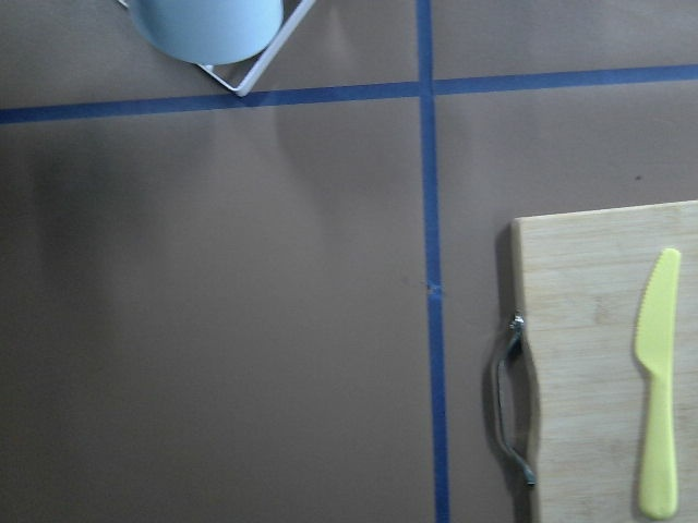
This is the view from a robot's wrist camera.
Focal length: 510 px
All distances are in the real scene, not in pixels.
* **the spot at pixel (154, 165) to the spot at pixel (354, 232) dist:** 0.14m
* **the spot at pixel (472, 168) depth:** 0.33m
* **spatial distance the spot at pixel (472, 168) to the spot at pixel (553, 166):** 0.05m
* **the spot at pixel (553, 166) observed depth:** 0.33m
* **camera depth of the spot at pixel (354, 232):** 0.34m
* **the spot at pixel (154, 165) distance from viewpoint:** 0.34m
* **viewer distance to the spot at pixel (316, 506):** 0.34m
